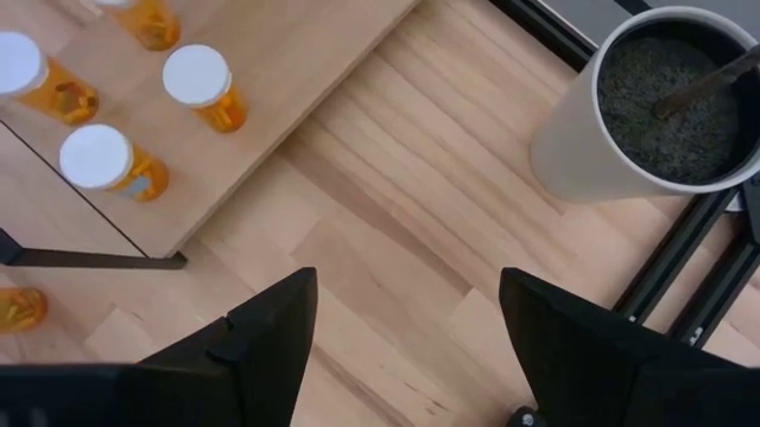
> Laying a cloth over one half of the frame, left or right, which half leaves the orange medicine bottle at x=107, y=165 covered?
left
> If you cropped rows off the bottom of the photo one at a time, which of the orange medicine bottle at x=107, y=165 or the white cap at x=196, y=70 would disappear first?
the orange medicine bottle
